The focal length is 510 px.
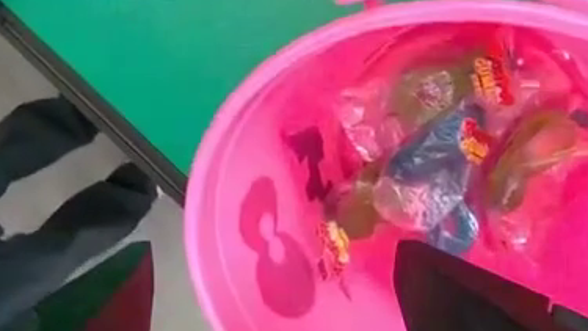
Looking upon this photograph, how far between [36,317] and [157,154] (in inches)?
9.14

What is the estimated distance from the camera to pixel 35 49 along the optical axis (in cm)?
29.0

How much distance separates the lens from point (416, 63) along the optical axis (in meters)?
0.189

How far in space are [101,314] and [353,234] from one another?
0.152 metres

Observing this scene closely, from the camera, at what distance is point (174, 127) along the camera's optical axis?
283mm

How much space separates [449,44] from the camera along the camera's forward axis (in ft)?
0.608

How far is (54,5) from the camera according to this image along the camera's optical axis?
0.905 ft

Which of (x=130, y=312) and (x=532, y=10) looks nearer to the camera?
(x=130, y=312)

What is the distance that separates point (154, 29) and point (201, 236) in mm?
147

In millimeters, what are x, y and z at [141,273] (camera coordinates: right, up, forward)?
(-27, -19, 88)

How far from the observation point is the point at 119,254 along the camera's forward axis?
3.65 inches

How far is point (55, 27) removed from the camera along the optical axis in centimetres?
28.1

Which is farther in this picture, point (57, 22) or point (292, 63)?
point (57, 22)

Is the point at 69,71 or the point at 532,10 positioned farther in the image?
the point at 69,71

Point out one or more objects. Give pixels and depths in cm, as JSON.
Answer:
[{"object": "pink bucket", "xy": [257, 283], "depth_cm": 18.3}]

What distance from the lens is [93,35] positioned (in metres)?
0.276

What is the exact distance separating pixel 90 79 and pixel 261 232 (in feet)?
0.545

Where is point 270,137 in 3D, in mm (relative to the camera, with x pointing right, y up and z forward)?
(-9, 10, 179)
